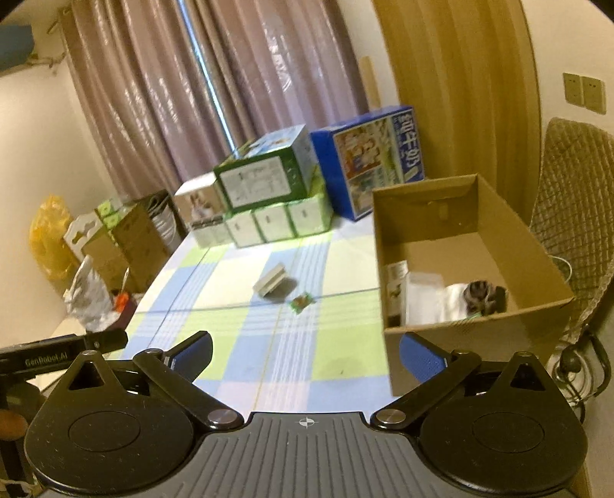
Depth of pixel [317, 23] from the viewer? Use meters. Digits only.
1.117
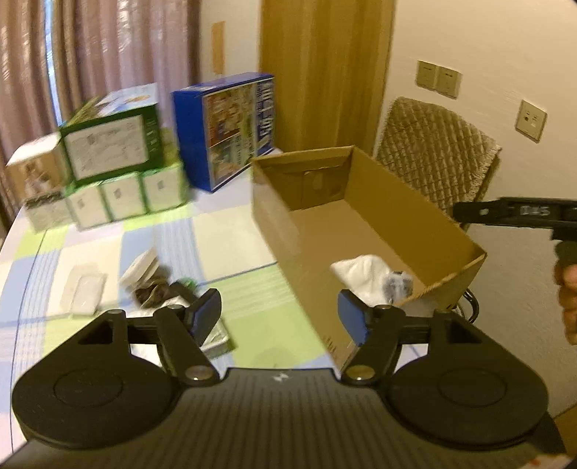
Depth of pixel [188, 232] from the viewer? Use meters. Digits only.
0.491
